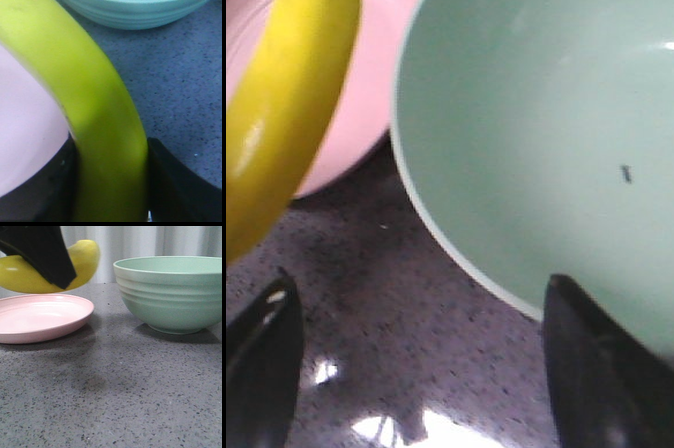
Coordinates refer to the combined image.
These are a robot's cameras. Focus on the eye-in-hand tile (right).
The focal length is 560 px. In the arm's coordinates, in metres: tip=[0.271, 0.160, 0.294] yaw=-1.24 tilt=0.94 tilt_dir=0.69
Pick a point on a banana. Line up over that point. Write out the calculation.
Banana: pixel (274, 116)
Spot straight below the gripper: (583, 393)
Gap right in the picture: about -0.077 m
Gap up in the picture: about 0.094 m
Picture right, in the arm's axes = (cos(yaw), sin(yaw)) = (cos(-1.24), sin(-1.24)) = (0.325, -0.946)
Picture up, in the arm's axes = (-sin(yaw), cos(yaw)) = (0.946, 0.325)
Move = gap right * picture right + gap up * picture up = -0.077 * (0.325, -0.946) + 0.094 * (0.946, 0.325) = (0.064, 0.103) m
New position = tip + move = (0.271, 0.160) + (0.064, 0.103) = (0.335, 0.263) m
Length of the move = sqrt(0.064^2 + 0.103^2) = 0.121 m
Lined up before the move (within 0.02 m)? 0.121 >= 0.02, so no
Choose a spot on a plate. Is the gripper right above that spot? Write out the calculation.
Plate: pixel (377, 14)
Spot straight below the gripper: (583, 393)
Gap right in the picture: about -0.094 m
Gap up in the picture: about 0.245 m
Picture right, in the arm's axes = (cos(yaw), sin(yaw)) = (cos(-1.24), sin(-1.24)) = (0.325, -0.946)
Picture up, in the arm's axes = (-sin(yaw), cos(yaw)) = (0.946, 0.325)
Move = gap right * picture right + gap up * picture up = -0.094 * (0.325, -0.946) + 0.245 * (0.946, 0.325) = (0.201, 0.169) m
New position = tip + move = (0.271, 0.160) + (0.201, 0.169) = (0.472, 0.329) m
Length of the move = sqrt(0.201^2 + 0.169^2) = 0.263 m
Lined up (within 0.02 m)? 0.263 >= 0.02, so no
